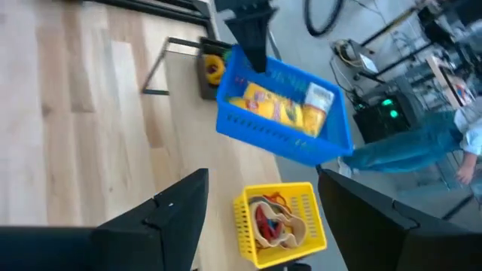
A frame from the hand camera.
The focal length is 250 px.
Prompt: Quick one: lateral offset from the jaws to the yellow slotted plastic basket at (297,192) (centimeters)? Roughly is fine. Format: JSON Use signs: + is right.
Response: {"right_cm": 9}

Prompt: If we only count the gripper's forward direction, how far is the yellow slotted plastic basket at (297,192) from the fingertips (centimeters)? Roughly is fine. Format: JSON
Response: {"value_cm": 28}

